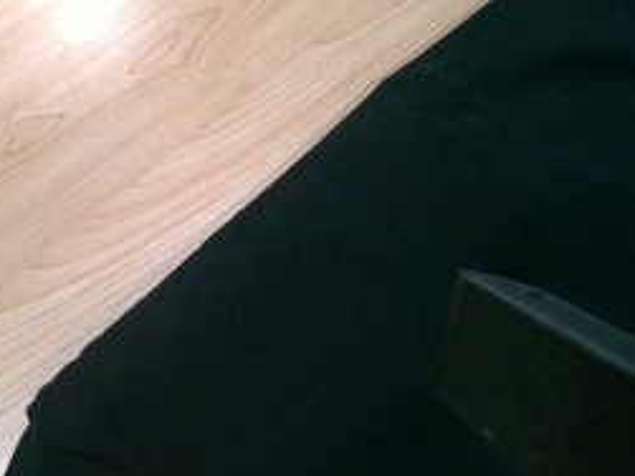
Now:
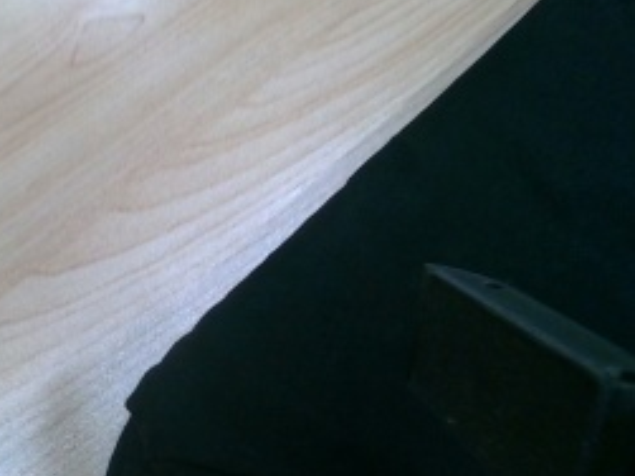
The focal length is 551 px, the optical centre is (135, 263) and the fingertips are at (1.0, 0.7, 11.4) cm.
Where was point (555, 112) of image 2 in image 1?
[355, 193]
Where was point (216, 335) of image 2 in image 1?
[99, 360]
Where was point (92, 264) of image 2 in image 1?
[13, 309]
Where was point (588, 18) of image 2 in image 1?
[386, 123]
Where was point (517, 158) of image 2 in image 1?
[324, 228]
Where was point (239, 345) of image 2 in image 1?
[112, 367]
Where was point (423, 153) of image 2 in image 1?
[255, 224]
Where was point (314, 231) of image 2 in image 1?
[174, 283]
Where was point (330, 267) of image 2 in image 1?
[183, 309]
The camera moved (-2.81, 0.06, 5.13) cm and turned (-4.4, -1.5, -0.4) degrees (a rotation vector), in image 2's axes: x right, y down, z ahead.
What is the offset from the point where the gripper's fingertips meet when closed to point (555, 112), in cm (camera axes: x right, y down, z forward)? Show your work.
Match in image 1: (355, 193)
Lens distortion: small
Corrected for the turn = (355, 193) rotated by (4.4, 1.5, 0.4) degrees = (376, 150)
Disparity in x = 376 − 555 = -179 px
Pixels from centre = 376 − 135 = 241 px
Depth = (focal length × move right − pixels from centre × move ahead) / disparity = (551 × (-2.81) − 241 × 5.13) / (-179) = (-1548.31 − 1236.33) / (-179) = -2784.64 / (-179) = 15.6 cm
Right of the camera = (x − centre x) × depth / focal length = (555 − 135) × 15.6 / 551 = 11.9 cm
Down from the camera = (y − centre y) × depth / focal length = (112 − 263) × 15.6 / 551 = -4.3 cm
From the fingertips = (right, down, depth) − fingertips = (11.9, -4.3, 15.6) − (1.0, 0.7, 11.4) = (10.9, -5.0, 4.2) cm
Would closing now pinch that exact spot? no
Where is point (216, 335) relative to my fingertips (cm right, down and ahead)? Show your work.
Match in image 1: (99, 360)
Lens distortion: small
Corrected for the turn = (99, 360) rotated by (4.4, 1.5, 0.4) degrees = (113, 317)
Disparity in x = 113 − 216 = -103 px
Pixels from centre = 113 − 135 = -22 px
Depth = (focal length × move right − pixels from centre × move ahead) / disparity = (551 × (-2.81) − (-22) × 5.13) / (-103) = (-1548.31 − (-112.86)) / (-103) = -1435.45 / (-103) = 13.9 cm
Right of the camera = (x − centre x) × depth / focal length = (216 − 135) × 13.9 / 551 = 2.0 cm
Down from the camera = (y − centre y) × depth / focal length = (335 − 263) × 13.9 / 551 = 1.8 cm
From the fingertips = (right, down, depth) − fingertips = (2.0, 1.8, 13.9) − (1.0, 0.7, 11.4) = (1.0, 1.1, 2.5) cm
Would closing now pinch that exact spot? no
